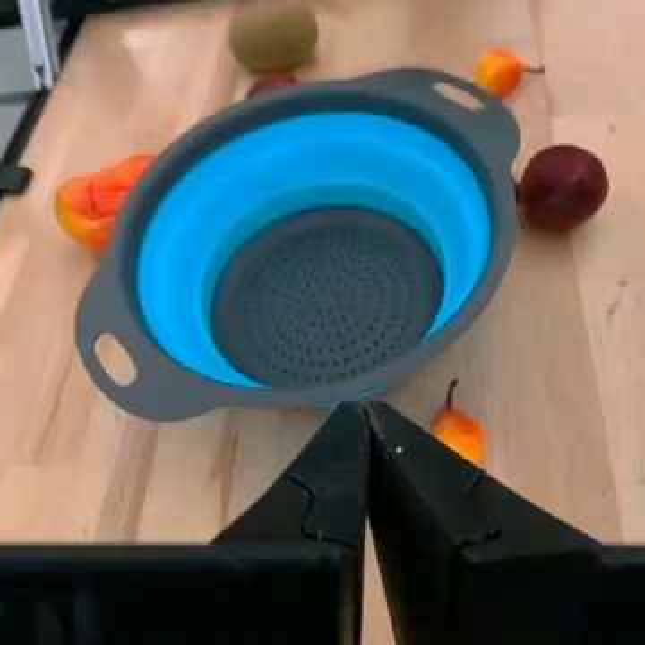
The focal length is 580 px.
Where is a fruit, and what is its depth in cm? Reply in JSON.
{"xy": [561, 189], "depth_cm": 32.2}
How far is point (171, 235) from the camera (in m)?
0.321
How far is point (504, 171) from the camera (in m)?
0.274
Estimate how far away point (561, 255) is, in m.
0.339
